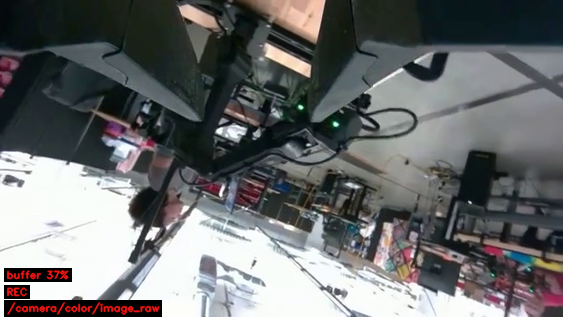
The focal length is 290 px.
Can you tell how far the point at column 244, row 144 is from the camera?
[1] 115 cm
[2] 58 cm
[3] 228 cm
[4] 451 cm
2
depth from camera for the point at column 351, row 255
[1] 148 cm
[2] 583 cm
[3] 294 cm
2
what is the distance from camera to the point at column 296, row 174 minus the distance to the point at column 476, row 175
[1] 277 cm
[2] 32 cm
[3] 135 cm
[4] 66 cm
1
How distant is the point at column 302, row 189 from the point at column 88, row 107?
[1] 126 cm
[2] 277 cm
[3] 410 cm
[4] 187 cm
3
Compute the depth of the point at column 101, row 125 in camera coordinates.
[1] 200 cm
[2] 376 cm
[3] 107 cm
2
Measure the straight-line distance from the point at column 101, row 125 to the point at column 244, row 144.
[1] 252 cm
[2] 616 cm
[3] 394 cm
3
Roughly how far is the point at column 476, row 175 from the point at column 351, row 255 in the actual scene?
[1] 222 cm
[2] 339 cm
2
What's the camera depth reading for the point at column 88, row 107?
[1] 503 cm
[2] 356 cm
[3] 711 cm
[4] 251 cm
4
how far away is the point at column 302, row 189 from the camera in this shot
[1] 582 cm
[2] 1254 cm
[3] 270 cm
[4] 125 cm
1
